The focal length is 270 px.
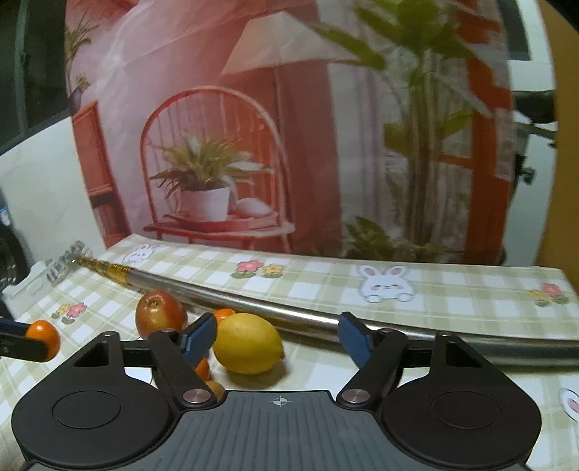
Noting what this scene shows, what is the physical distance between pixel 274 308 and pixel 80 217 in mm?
1354

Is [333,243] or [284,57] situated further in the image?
[333,243]

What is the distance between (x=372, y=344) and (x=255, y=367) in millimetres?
154

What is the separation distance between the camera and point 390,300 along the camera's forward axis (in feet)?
0.986

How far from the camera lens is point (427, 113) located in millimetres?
411

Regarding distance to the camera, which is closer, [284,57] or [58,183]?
[284,57]

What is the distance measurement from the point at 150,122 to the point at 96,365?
0.703 metres

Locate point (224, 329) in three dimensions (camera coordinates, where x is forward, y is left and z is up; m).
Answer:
(0.228, 0.046, -0.067)

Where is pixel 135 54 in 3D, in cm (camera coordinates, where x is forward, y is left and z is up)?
(50.2, 37.9, 53.2)

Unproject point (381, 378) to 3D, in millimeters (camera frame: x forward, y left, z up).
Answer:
(63, -28, -33)

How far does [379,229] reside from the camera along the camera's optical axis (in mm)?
562

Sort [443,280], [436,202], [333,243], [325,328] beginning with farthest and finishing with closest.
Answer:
[333,243] → [436,202] → [443,280] → [325,328]

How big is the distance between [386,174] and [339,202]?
0.393ft

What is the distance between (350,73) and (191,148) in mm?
403

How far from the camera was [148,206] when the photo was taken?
736 mm

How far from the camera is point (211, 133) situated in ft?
1.871

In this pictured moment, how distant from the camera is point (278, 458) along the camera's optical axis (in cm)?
3.8

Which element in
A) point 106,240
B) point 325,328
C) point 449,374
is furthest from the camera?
point 106,240

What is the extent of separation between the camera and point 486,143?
0.388m

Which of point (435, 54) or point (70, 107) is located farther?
point (70, 107)

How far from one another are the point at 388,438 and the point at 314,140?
547 millimetres

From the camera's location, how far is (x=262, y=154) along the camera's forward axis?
0.565 metres

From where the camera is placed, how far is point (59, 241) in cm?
112.3
